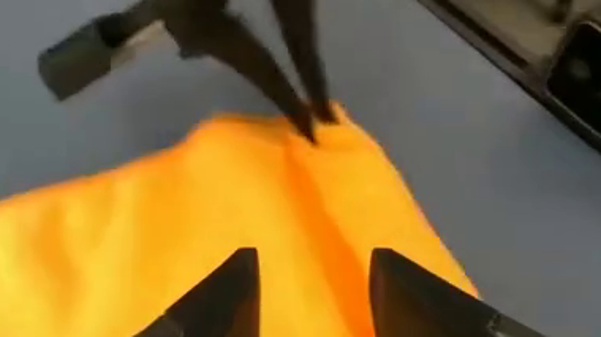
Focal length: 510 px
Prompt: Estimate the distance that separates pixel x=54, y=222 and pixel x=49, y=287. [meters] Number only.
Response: 0.032

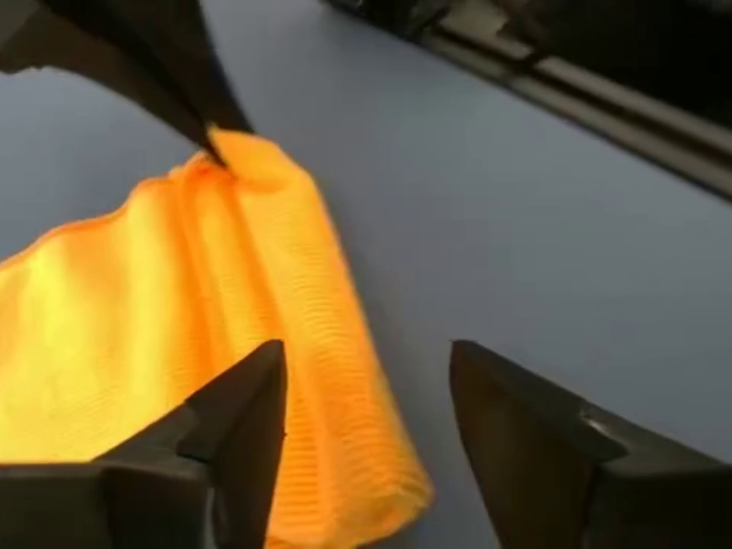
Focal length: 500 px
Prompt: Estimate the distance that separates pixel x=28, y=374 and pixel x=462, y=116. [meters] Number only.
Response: 0.188

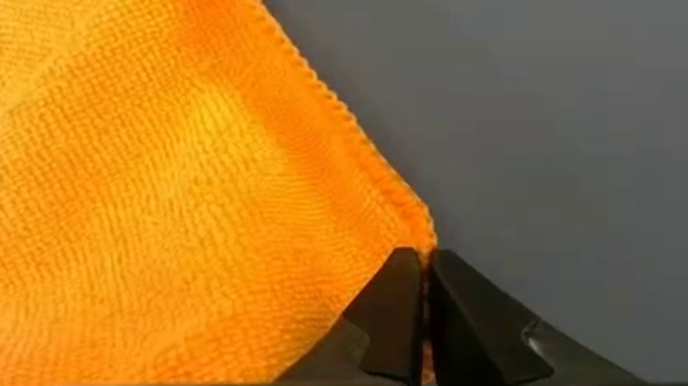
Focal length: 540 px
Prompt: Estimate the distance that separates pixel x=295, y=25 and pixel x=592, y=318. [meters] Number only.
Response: 0.101

